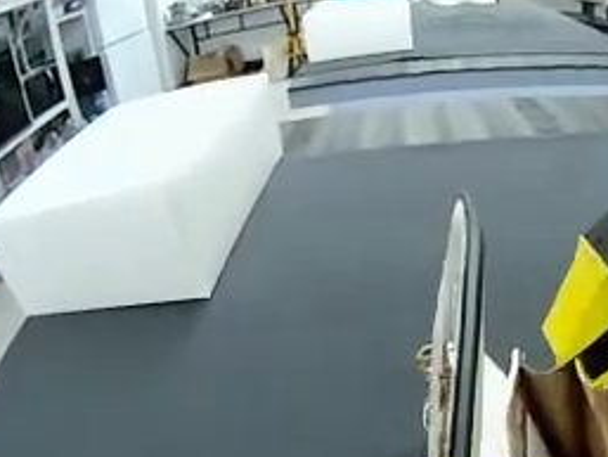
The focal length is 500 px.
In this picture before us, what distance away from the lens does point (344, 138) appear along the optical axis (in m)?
0.881

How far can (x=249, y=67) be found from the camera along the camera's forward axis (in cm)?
525.1

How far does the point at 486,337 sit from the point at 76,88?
4.559 metres

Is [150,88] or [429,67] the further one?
[150,88]

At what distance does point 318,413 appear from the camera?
0.379 metres

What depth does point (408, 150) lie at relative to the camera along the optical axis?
0.777m

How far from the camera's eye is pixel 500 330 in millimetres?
405

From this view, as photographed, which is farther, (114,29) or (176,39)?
(176,39)

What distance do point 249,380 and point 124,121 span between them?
1.655 ft

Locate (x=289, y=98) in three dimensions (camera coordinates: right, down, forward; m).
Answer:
(-0.049, -0.336, 1.282)

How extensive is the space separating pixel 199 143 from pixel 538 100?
681mm

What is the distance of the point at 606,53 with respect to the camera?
120.9 centimetres

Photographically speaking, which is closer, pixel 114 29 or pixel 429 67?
pixel 429 67

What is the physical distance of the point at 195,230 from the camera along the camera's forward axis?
537 millimetres

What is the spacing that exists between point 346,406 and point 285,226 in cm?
30.9

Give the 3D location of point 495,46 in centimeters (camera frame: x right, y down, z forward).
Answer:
(54.3, -57.1, 137.9)

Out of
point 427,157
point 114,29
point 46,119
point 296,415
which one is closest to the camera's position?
point 296,415

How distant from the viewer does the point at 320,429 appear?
0.365m

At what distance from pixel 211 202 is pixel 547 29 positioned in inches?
60.73

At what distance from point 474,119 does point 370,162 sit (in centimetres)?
23.5

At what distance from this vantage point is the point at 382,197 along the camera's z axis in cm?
65.9

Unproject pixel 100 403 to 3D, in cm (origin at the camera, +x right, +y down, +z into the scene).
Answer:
(-21.2, 15.9, 44.9)

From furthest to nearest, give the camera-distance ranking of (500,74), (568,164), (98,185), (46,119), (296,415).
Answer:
(46,119) → (500,74) → (568,164) → (98,185) → (296,415)
